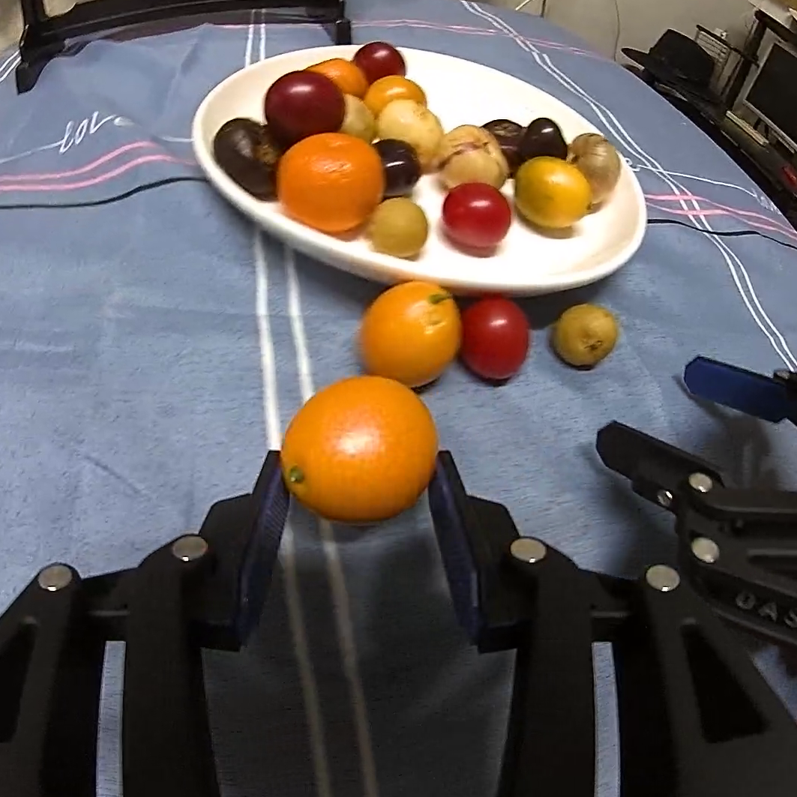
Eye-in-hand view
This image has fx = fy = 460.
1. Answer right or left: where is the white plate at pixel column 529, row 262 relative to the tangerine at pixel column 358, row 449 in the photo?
Right.
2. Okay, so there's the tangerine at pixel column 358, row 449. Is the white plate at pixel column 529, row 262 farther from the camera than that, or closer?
Farther.
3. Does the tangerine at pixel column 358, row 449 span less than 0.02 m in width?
No.
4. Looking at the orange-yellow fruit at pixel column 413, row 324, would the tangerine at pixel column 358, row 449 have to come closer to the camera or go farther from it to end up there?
Farther.
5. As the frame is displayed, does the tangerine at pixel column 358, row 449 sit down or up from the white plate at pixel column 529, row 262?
Down.
